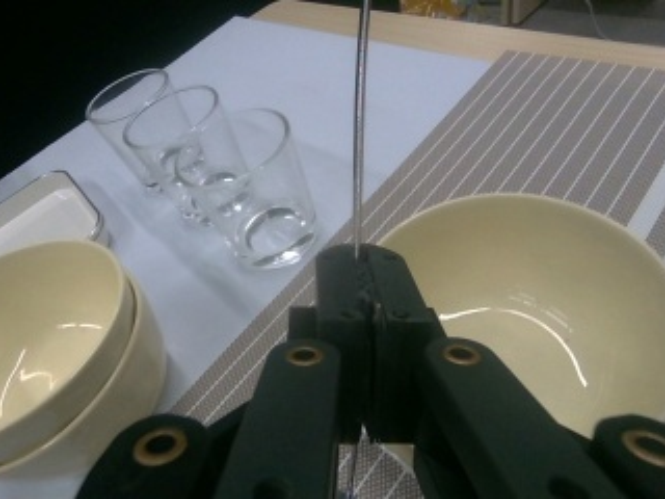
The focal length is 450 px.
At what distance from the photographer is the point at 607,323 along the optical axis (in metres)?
0.20

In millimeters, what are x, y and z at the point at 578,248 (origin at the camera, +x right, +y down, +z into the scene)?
(107, 0, 201)

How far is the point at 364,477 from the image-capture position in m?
0.21

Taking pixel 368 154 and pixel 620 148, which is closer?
pixel 620 148

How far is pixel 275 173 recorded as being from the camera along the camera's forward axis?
0.836ft

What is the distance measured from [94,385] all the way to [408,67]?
1.227ft

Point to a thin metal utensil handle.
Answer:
[358,123]

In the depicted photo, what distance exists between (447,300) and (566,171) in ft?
0.45

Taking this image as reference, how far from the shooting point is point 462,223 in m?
0.22

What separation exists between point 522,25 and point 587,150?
1610mm

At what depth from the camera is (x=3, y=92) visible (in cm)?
52.5

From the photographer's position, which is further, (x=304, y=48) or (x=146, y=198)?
(x=304, y=48)

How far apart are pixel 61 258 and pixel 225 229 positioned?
0.10 m

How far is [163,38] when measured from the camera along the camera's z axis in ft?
1.99

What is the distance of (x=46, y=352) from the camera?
0.854 feet

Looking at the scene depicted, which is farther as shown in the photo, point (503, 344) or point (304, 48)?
point (304, 48)

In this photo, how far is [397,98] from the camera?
0.40 meters

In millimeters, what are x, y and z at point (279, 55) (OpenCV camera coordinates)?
(-61, -224, 517)
